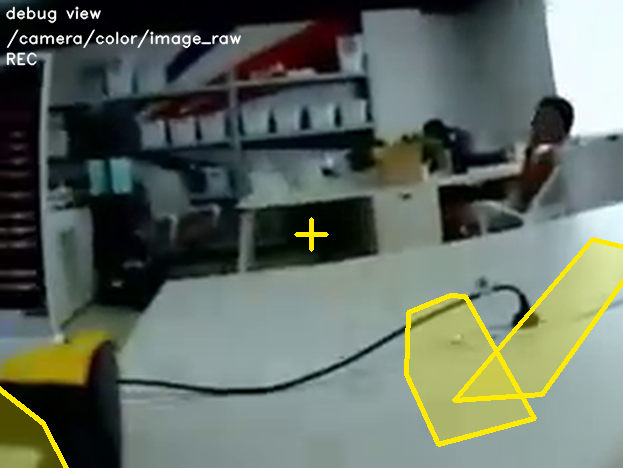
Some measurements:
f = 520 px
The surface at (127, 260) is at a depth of 13.2 feet.
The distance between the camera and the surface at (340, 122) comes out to 16.9 feet.
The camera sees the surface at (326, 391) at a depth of 1.8 feet.
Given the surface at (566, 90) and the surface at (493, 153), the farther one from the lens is the surface at (566, 90).
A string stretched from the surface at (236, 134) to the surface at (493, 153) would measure 8.8 feet.
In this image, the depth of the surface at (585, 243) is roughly 3.1 feet.
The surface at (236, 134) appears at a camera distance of 16.6 feet.
